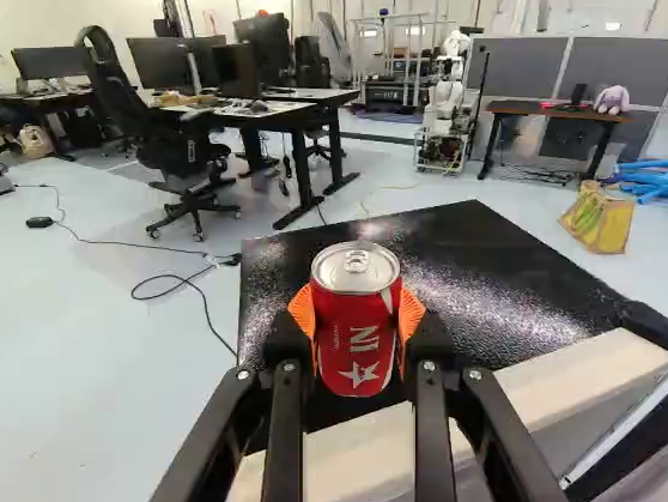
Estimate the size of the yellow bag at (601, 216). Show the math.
Actual size ≈ 31.7 cm
Edge pixels: (586, 245), (611, 198)
Apparent size = √((611 − 586)² + (245 − 198)²) = 53 px
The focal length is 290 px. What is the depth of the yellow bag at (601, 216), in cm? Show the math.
Distance = focal length × actual size / apparent size = 290 × 31.7 / 53 = 173.5 cm
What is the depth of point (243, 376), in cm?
12.2
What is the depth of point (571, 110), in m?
2.354
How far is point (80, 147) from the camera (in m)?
4.071
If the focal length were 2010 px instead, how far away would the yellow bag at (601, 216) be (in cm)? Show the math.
Distance = focal length × actual size / apparent size = 2010 × 31.7 / 53 = 1202.2 cm
